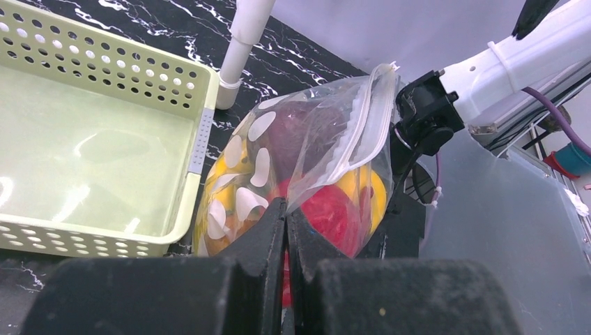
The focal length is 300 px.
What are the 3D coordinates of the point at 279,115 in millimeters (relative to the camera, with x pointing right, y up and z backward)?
(-8, 41, -226)

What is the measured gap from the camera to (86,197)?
0.284 meters

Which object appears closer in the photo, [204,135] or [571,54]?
[204,135]

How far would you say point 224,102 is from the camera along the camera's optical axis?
1.301ft

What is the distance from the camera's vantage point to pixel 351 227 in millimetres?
206

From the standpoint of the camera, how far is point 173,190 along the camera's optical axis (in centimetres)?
32.3

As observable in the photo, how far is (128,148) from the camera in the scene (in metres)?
0.330

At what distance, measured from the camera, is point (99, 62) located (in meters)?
0.321

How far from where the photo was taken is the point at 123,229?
0.282m

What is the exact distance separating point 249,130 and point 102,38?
0.197 metres

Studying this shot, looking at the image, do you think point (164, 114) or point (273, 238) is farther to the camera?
point (164, 114)

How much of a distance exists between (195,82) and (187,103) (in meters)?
0.034

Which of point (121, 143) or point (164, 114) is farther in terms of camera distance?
point (164, 114)

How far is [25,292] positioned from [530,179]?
2.925ft

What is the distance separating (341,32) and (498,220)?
0.488 meters

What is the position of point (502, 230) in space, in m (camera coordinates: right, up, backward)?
(0.377, -0.106, -0.528)

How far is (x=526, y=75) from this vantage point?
33.8 cm
